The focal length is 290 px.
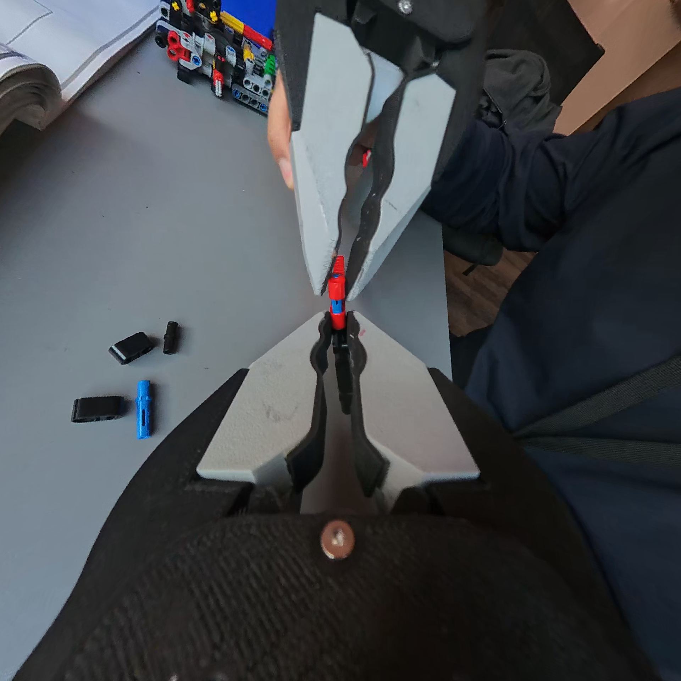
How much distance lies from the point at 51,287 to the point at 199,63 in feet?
0.731

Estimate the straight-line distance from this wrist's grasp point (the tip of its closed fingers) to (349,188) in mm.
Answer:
194

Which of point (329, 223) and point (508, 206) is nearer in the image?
point (329, 223)

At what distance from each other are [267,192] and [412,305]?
0.156m

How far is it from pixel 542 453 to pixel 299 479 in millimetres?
252

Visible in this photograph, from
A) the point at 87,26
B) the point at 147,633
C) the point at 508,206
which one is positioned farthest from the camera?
the point at 508,206

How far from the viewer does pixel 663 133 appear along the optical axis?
23.7 cm

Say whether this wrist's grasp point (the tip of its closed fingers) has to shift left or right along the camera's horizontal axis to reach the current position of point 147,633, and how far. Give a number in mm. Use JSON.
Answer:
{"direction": "left", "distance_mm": 27}

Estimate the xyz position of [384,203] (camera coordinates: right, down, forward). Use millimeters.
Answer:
(19, -59, 123)

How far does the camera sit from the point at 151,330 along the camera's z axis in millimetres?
139

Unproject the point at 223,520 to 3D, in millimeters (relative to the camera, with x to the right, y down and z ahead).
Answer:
(-23, 35, 56)

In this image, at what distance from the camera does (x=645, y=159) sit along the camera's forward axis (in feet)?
0.812

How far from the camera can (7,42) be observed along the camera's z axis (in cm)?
16.0

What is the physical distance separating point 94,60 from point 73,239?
14.4cm

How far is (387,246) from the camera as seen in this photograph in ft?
0.431

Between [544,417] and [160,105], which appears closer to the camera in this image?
[160,105]

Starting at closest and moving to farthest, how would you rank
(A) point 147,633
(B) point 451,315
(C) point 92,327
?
(A) point 147,633 < (C) point 92,327 < (B) point 451,315

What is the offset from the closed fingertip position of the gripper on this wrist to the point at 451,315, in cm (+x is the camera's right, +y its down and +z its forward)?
(63.5, -12.6, 148.0)

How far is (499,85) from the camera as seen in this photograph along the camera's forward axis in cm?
85.7

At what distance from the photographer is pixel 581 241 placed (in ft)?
0.859

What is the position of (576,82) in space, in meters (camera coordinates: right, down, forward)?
(0.875, -0.958, 1.061)

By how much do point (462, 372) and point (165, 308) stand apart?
1.004ft

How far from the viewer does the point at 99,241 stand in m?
0.144

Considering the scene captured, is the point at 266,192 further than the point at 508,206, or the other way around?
the point at 508,206

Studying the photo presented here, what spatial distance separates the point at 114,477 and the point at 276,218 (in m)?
0.187

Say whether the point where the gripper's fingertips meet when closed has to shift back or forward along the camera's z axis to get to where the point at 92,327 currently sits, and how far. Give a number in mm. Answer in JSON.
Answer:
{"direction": "back", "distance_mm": 26}

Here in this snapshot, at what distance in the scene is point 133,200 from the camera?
16.3 centimetres
